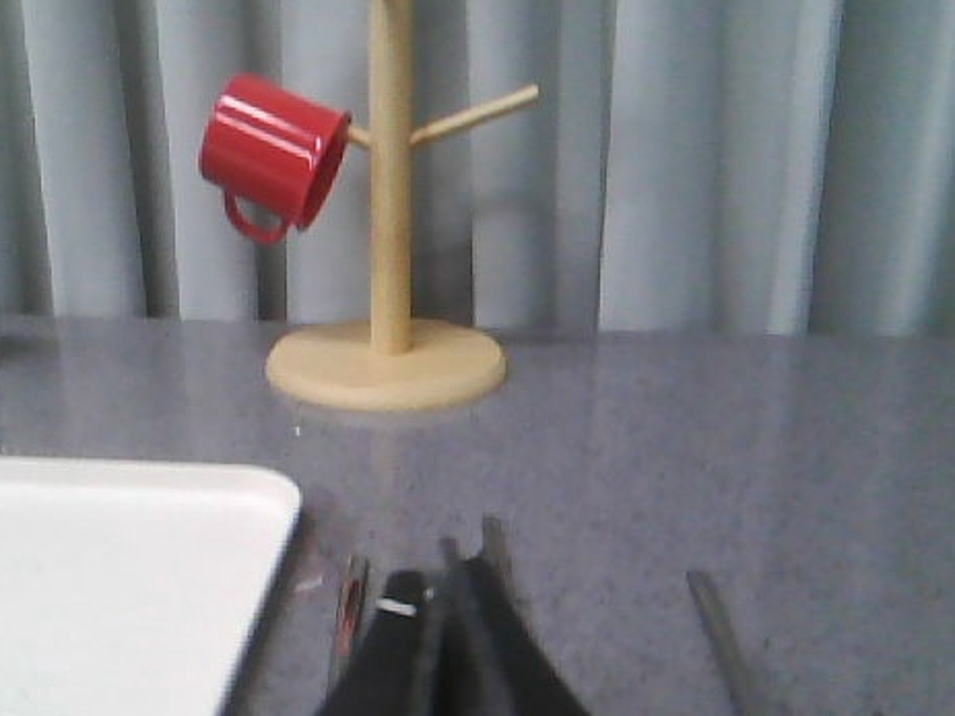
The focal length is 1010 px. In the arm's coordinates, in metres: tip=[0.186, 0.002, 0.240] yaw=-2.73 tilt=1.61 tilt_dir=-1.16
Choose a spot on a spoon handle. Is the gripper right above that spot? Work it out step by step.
Spoon handle: pixel (714, 617)
Spot straight below the gripper: below the image
Gap right in the image ≈ 0.093 m
Gap up in the image ≈ 0.228 m
Image right, in the arm's axes = (cos(yaw), sin(yaw)) = (cos(-2.73), sin(-2.73)) = (-0.916, -0.400)
Image up, in the arm's axes = (-sin(yaw), cos(yaw)) = (0.400, -0.916)
Move = gap right × image right + gap up × image up = 0.093 × (-0.916, -0.400) + 0.228 × (0.400, -0.916) = (0.006, -0.246) m
Goal = tip + move = (0.186, 0.002) + (0.006, -0.246) = (0.192, -0.244) m
Length of the move = √(0.006² + (-0.246)²) = 0.246 m
Lined up (within 0.02 m)? 0.246 ≥ 0.02, so no
